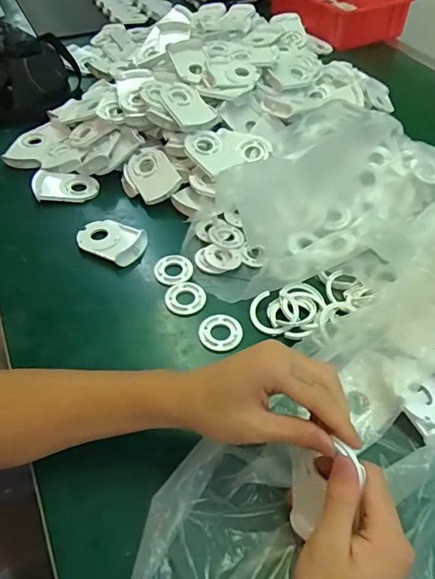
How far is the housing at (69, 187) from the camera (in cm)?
61.9
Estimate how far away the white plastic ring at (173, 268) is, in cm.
53.1
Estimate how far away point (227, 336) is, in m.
0.47
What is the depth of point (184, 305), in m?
0.50
